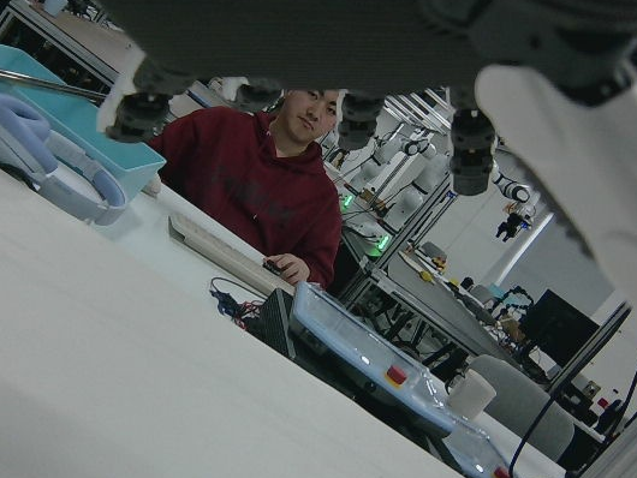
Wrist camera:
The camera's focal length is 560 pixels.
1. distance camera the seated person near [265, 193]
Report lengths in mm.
Maybe 1458mm.
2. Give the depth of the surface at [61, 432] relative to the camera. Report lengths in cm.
It's 36.0cm away.
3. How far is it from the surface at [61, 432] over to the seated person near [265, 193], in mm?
About 1125mm.
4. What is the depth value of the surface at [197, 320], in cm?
It's roughly 66.1cm from the lens.
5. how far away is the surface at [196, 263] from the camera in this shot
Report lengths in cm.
Around 105.5cm.
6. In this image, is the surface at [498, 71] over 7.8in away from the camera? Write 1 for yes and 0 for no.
0
